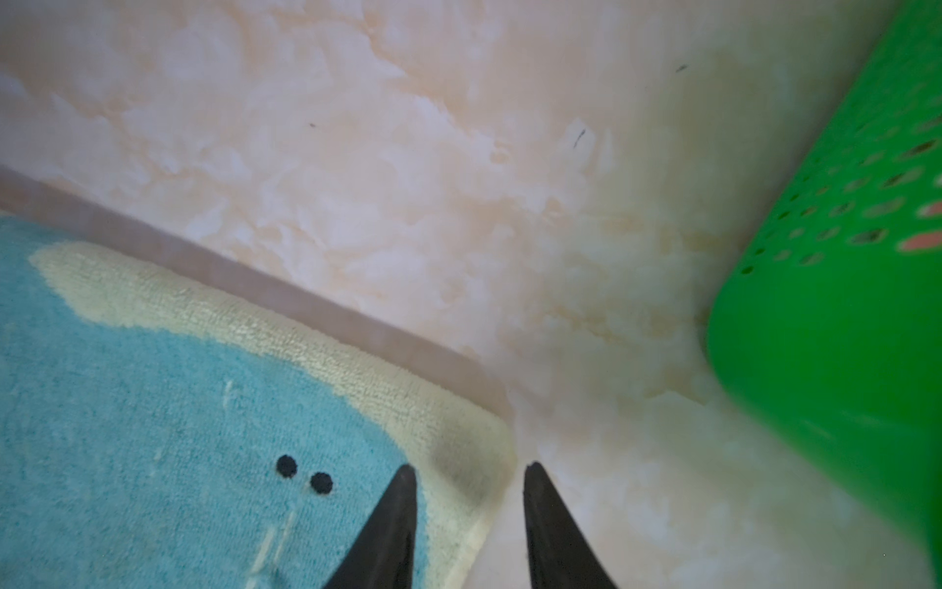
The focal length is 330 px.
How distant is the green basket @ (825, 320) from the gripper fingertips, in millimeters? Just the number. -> 98
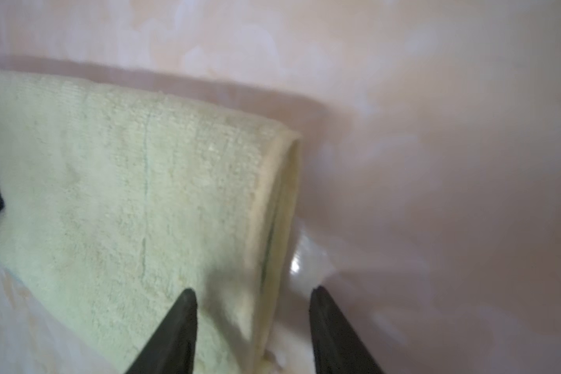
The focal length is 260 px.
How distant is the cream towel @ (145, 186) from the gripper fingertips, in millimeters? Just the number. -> 58
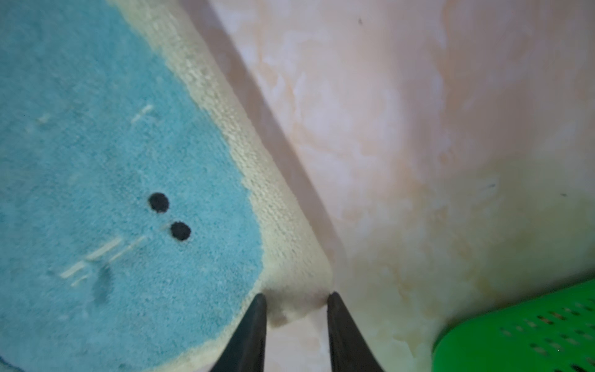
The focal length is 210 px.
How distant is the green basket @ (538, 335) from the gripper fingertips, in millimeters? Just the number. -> 127
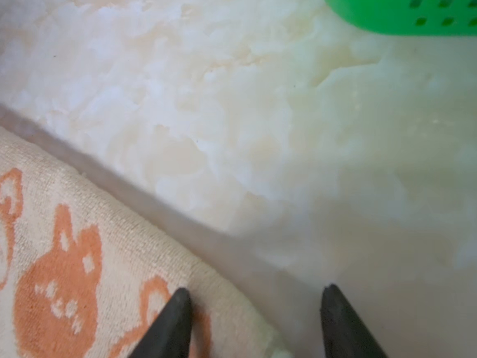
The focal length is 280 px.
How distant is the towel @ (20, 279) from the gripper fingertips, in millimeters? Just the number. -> 117
